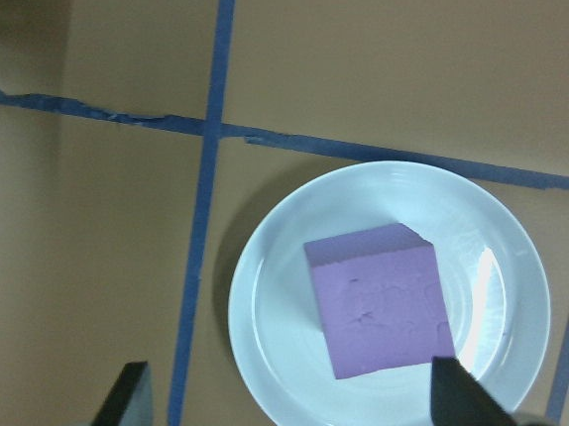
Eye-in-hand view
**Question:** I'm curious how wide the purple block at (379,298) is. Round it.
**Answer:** roughly 0.06 meters

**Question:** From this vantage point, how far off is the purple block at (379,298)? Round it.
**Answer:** roughly 0.23 meters

